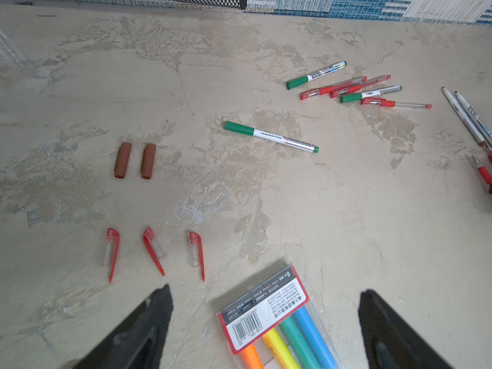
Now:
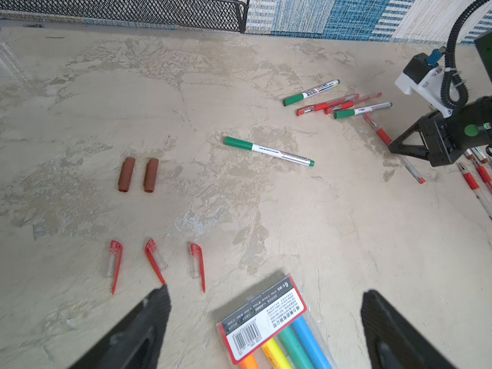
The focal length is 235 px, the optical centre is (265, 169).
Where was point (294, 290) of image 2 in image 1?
[296, 280]
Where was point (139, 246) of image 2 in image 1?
[137, 234]
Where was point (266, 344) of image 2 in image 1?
[267, 333]
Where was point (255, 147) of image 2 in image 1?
[257, 132]
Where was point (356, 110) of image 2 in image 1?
[364, 94]
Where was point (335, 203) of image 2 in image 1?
[339, 191]
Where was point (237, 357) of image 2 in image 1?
[237, 347]
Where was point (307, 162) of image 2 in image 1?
[311, 148]
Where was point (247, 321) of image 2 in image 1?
[248, 311]
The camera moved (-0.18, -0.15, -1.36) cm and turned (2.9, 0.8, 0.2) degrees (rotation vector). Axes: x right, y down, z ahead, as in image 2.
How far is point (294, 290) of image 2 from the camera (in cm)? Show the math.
Same point in image 1: (296, 280)
Lens distortion: small, but non-square pixels can throw off triangulation
Estimated depth ≈ 26.8 cm
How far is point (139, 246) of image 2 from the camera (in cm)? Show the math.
Same point in image 1: (137, 234)
Lens distortion: small
Without the rotation = (137, 234) rotated by (-2.9, -0.8, -0.2) degrees = (131, 248)
Disparity in x = 131 - 139 = -8 px, too small to triangulate
Estimated depth ≈ 27.1 cm
